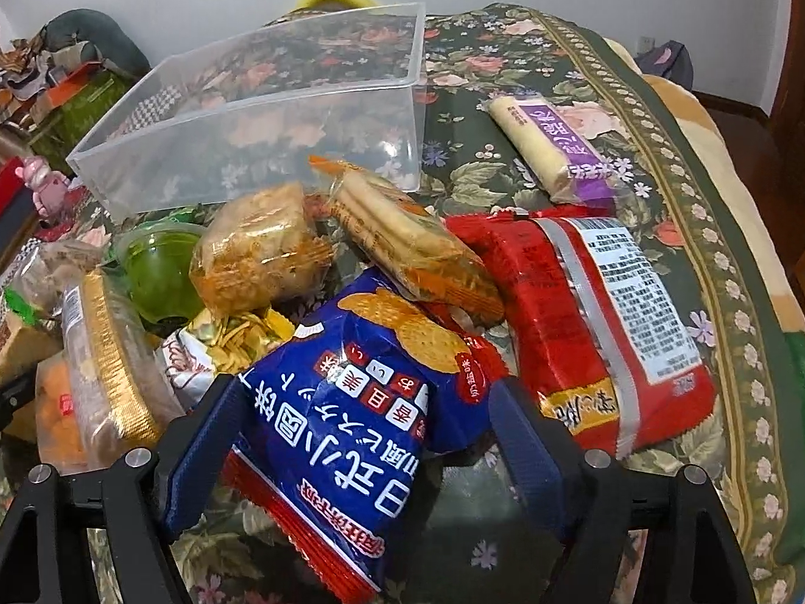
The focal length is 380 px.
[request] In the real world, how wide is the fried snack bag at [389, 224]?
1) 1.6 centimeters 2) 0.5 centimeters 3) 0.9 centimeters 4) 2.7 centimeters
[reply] 4
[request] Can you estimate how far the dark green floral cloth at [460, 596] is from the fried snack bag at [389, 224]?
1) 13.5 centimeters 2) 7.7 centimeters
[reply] 1
